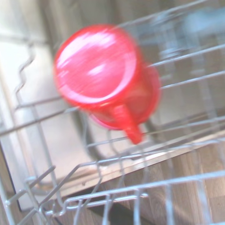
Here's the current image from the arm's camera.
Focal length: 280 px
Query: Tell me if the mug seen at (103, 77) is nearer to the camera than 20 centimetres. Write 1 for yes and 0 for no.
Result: 0
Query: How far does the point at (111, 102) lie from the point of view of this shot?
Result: About 24.6 centimetres.
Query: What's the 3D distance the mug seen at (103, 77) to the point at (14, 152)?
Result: About 29.4 centimetres.
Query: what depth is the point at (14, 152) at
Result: About 47.9 centimetres.
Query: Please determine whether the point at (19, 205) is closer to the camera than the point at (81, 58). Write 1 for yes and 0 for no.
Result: 0
